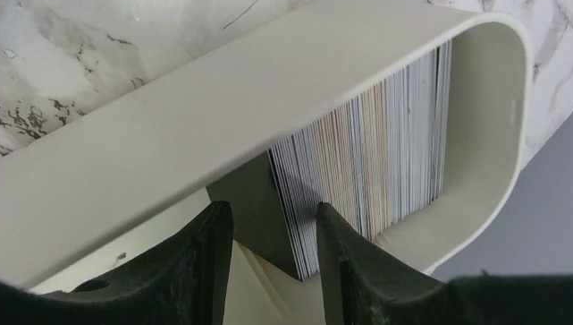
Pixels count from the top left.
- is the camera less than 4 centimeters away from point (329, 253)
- no
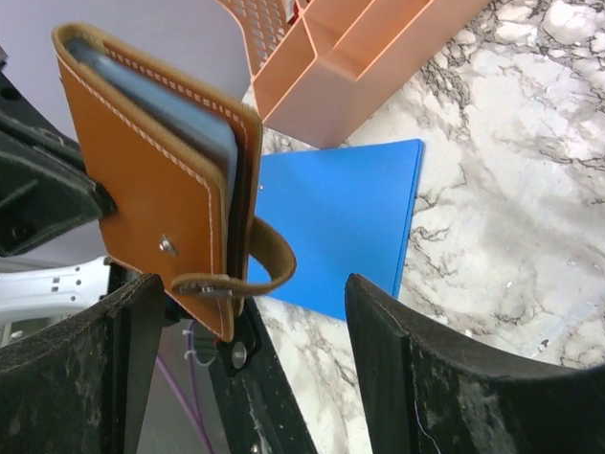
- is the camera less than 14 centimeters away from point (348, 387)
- no
